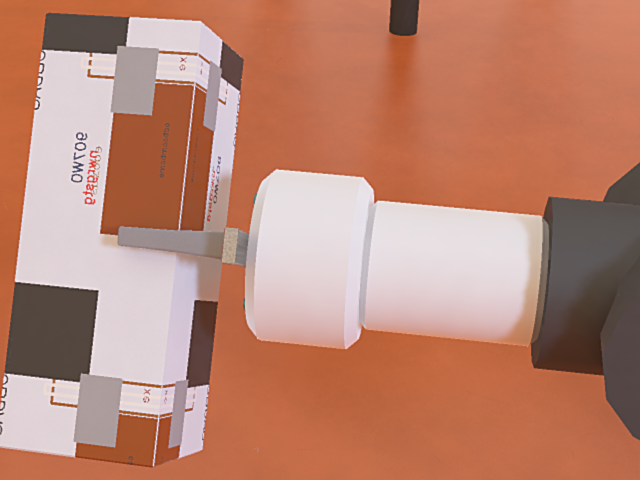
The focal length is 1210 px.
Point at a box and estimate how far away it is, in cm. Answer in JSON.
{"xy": [92, 295], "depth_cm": 49.2}
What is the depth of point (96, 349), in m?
0.490
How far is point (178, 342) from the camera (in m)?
0.500
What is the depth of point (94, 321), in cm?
49.1
